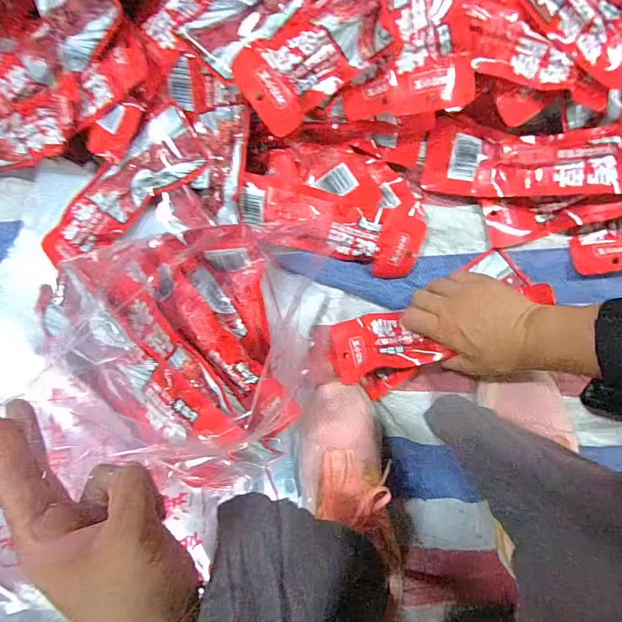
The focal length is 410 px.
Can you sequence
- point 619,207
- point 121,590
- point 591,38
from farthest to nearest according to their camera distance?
1. point 619,207
2. point 591,38
3. point 121,590

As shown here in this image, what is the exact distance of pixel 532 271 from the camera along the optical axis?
46.6 centimetres

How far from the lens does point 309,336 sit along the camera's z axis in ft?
1.578

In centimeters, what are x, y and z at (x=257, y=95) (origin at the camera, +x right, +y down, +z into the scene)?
(-4.9, -19.7, 37.7)

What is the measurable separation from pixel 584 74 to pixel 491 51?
94mm

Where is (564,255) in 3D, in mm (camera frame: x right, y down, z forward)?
(294, -64, 462)

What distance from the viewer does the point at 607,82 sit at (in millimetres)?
395

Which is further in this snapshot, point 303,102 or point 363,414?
point 363,414

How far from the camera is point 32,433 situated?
25.7cm

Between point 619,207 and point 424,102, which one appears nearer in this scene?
point 424,102

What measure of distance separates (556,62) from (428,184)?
16.0cm

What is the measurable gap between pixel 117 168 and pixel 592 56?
0.504 m

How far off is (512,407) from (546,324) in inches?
5.20

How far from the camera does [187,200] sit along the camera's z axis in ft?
1.513

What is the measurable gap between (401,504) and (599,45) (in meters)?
0.523

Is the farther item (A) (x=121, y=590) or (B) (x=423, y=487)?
(B) (x=423, y=487)

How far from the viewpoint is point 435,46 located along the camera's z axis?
0.364 metres

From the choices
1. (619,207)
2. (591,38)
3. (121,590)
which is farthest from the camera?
(619,207)

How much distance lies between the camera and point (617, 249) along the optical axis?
1.454 ft

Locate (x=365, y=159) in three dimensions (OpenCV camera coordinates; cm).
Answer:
(6.0, -16.6, 44.8)

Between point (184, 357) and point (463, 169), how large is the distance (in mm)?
363

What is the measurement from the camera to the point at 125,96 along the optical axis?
439 mm

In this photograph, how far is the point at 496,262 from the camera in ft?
1.499
